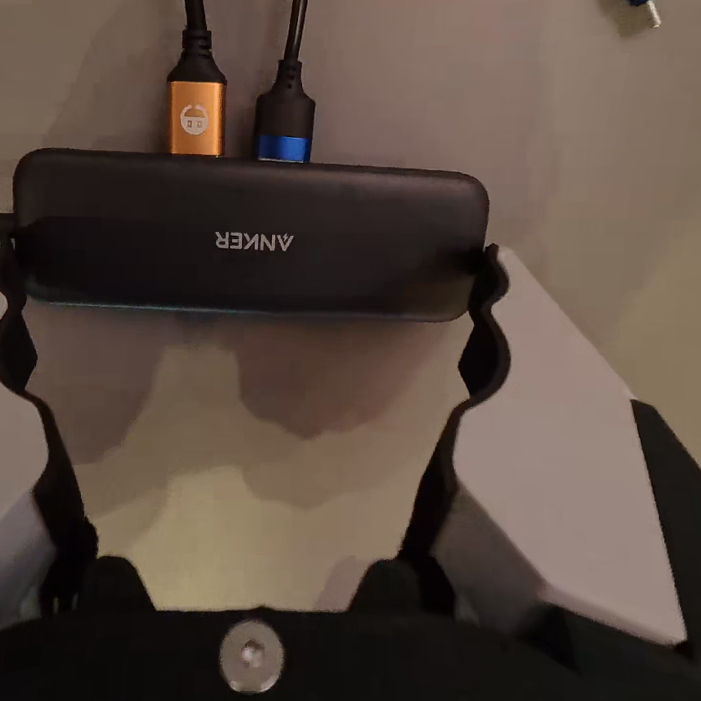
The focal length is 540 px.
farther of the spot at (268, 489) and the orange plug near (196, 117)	spot at (268, 489)
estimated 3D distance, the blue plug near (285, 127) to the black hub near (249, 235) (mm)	29
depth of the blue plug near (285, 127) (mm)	131
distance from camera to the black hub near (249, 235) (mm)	132
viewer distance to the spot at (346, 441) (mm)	177
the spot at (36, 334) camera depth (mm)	152
